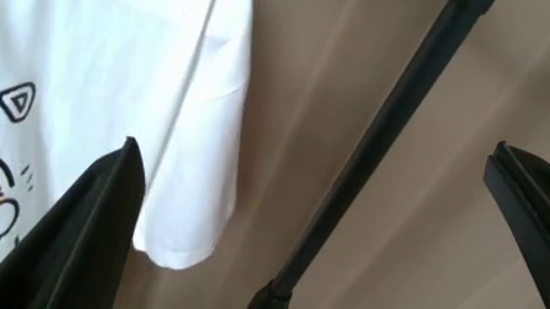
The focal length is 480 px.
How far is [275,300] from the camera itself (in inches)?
16.34

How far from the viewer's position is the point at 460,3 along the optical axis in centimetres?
24.5

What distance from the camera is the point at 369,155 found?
1.014 feet

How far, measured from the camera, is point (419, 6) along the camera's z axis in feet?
1.585

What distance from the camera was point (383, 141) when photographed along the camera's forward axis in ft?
0.988

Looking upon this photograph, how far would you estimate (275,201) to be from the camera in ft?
2.370

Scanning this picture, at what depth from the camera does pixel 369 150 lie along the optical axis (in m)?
0.307
